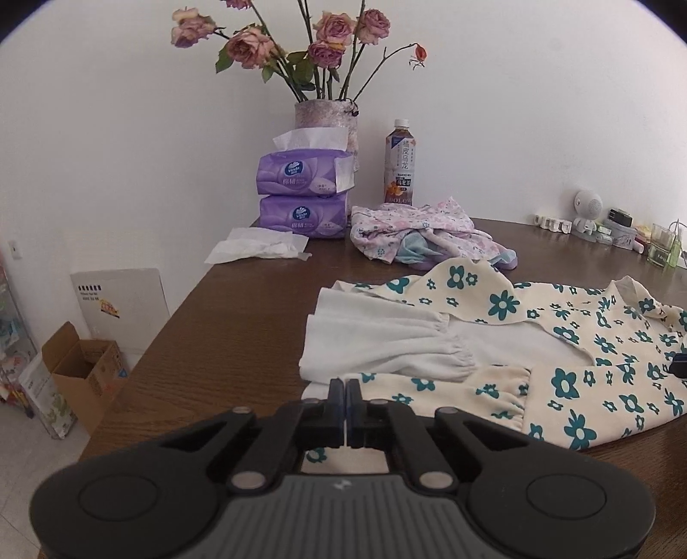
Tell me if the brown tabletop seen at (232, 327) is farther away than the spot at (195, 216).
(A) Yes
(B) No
B
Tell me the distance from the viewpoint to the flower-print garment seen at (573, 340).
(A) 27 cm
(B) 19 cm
A
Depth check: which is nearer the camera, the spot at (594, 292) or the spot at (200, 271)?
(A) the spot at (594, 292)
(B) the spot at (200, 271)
A
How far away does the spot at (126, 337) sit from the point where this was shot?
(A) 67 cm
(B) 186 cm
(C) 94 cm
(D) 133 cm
C
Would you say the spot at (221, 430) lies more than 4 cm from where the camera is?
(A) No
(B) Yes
B
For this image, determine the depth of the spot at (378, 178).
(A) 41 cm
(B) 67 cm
B
